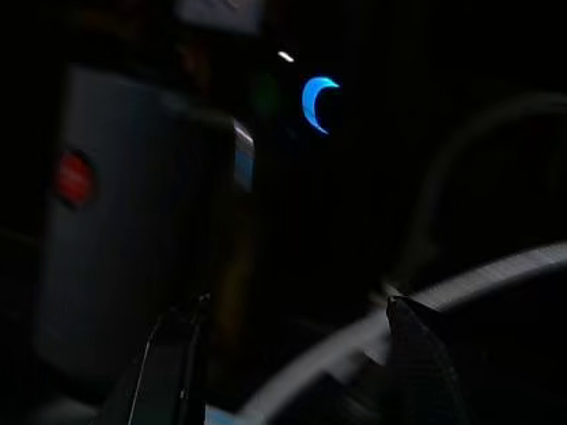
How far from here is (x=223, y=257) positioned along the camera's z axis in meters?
0.470

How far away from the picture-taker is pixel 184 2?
54.8cm

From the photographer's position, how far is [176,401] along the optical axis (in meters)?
0.077

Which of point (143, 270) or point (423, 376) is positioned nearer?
point (423, 376)

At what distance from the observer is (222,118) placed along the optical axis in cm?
35.9

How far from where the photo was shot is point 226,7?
535 mm

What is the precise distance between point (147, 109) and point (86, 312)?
6.52 inches

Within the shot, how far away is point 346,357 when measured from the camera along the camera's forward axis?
35.5 centimetres

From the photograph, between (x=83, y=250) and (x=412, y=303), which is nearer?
(x=412, y=303)

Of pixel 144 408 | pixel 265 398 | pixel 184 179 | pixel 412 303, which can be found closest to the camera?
pixel 144 408

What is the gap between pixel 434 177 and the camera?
0.440m

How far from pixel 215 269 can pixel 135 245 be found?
78mm

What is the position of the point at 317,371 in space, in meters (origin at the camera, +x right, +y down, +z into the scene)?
(0.021, 0.101, 0.349)

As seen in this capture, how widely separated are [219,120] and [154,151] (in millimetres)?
76

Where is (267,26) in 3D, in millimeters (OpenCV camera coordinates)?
(-16, -178, 531)

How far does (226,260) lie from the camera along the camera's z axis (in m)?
0.471

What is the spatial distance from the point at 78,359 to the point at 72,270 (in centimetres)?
7.1

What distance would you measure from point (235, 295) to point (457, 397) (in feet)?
1.352

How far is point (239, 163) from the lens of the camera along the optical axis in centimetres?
33.8

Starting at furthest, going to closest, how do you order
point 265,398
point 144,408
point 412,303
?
point 265,398 → point 412,303 → point 144,408

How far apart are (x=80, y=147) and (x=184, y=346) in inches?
14.11

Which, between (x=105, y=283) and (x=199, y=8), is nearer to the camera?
(x=105, y=283)

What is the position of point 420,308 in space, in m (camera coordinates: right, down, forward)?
(0.025, 0.018, 0.102)
